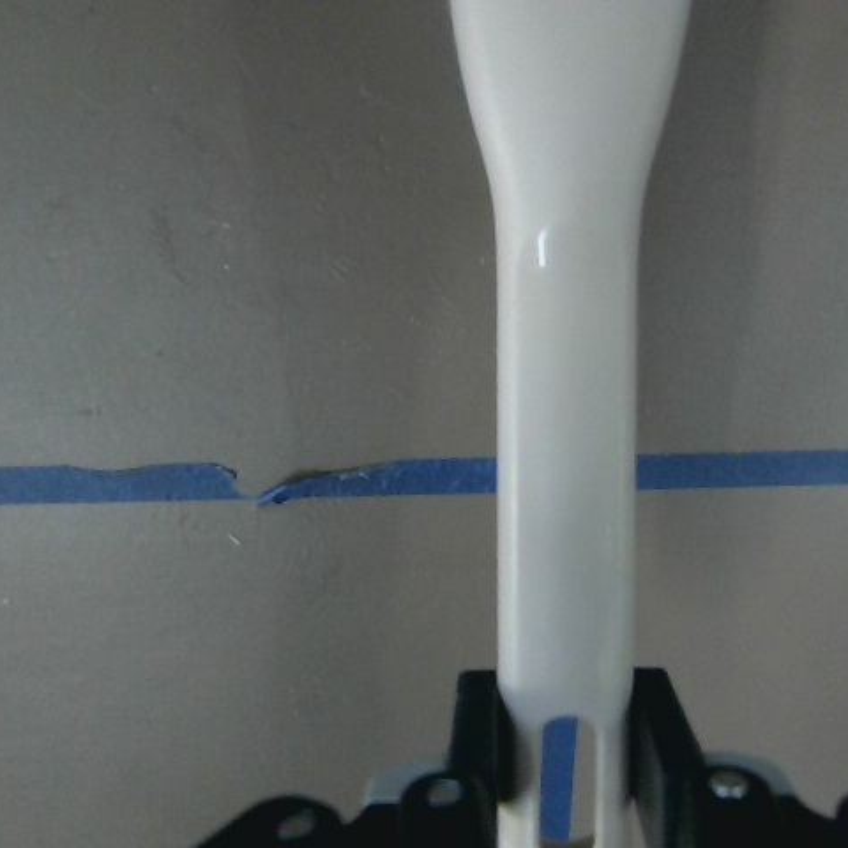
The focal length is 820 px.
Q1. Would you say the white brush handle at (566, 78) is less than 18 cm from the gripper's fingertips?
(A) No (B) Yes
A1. (B) Yes

